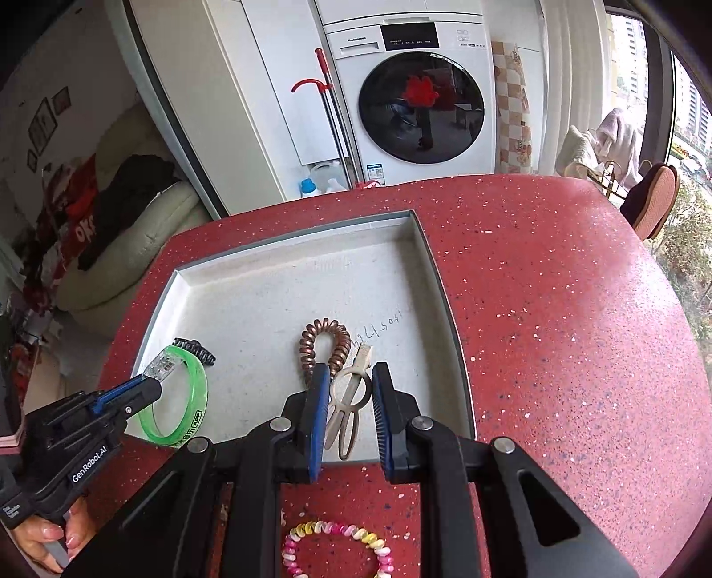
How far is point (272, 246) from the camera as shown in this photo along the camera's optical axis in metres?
0.28

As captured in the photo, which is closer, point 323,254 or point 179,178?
point 323,254

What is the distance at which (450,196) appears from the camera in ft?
1.01

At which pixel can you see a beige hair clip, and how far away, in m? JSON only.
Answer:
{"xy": [349, 400], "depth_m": 0.124}

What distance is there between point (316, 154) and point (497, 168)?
845 millimetres

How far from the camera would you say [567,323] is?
0.579 feet

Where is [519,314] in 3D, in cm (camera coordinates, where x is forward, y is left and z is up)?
(19.5, -14.1, -0.9)

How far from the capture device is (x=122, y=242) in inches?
28.85

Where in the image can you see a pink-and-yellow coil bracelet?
(338, 547)

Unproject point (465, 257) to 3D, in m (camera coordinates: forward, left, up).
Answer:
(0.244, -0.112, 0.044)

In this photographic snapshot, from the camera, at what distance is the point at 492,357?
181mm

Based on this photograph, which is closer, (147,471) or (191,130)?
(147,471)

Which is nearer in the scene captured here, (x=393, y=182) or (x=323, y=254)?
(x=323, y=254)

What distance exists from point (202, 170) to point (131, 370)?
0.86m

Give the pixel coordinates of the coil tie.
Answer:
(325,347)

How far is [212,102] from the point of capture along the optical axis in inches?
24.01

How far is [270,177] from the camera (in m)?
0.86

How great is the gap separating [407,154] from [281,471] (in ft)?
3.89

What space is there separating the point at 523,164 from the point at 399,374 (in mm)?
1270

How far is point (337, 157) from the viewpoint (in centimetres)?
108.5
